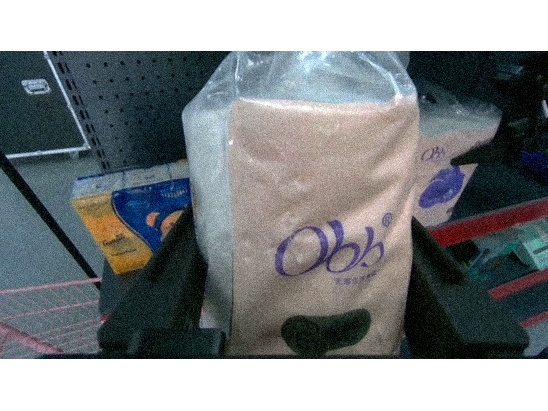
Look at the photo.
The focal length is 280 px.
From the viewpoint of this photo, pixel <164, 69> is 48cm away.
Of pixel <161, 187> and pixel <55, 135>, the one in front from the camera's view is pixel <161, 187>.
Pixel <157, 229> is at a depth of 36cm.
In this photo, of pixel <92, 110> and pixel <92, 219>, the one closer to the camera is pixel <92, 219>.
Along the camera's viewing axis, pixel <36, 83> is 185cm out.
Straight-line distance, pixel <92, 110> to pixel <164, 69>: 14cm.
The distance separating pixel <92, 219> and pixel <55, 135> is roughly 232cm.
